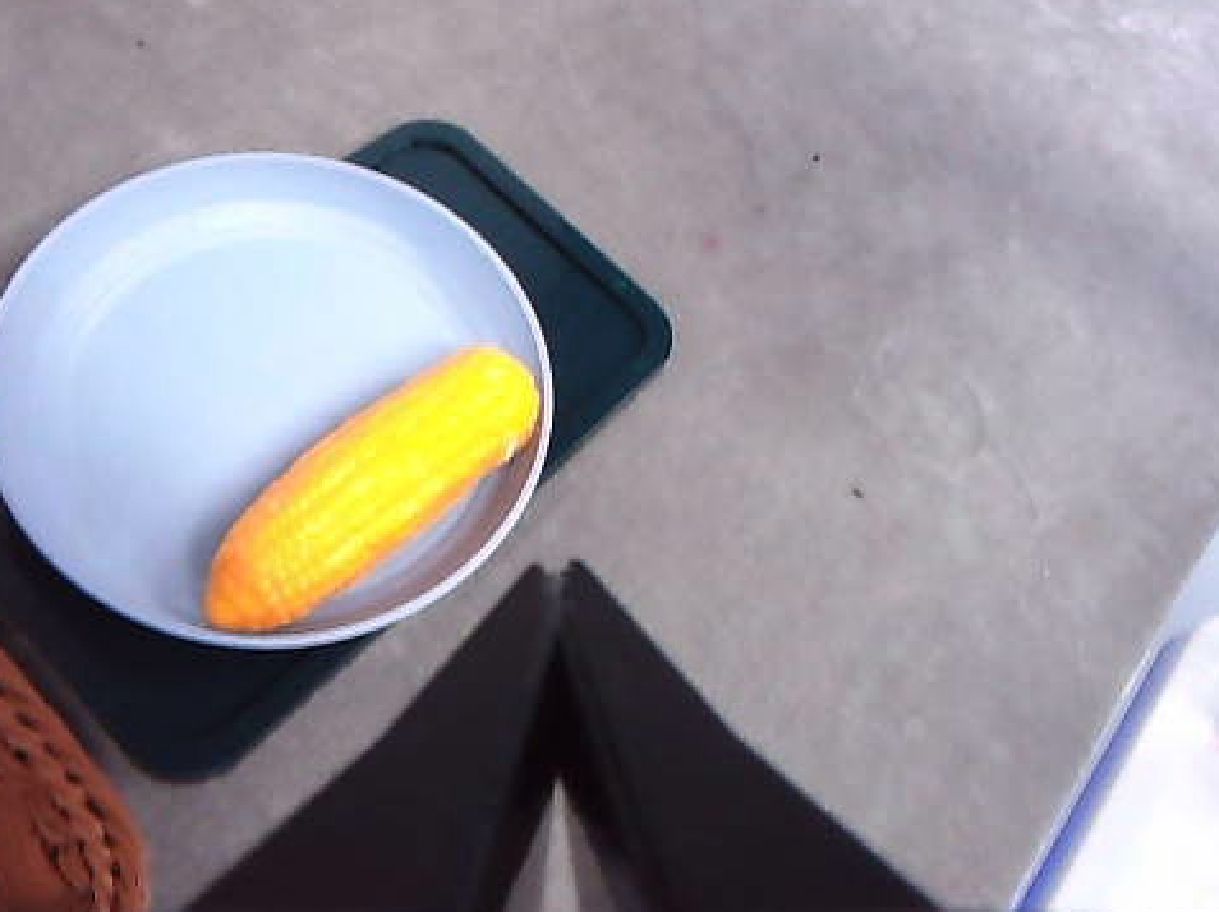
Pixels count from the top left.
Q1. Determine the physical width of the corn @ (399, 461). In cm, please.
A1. 4.6 cm.

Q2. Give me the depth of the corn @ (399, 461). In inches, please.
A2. 15.9 in.

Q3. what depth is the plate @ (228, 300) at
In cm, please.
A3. 47.0 cm.

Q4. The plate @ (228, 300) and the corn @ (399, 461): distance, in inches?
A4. 4.6 in.

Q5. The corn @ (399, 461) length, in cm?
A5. 14.0 cm.

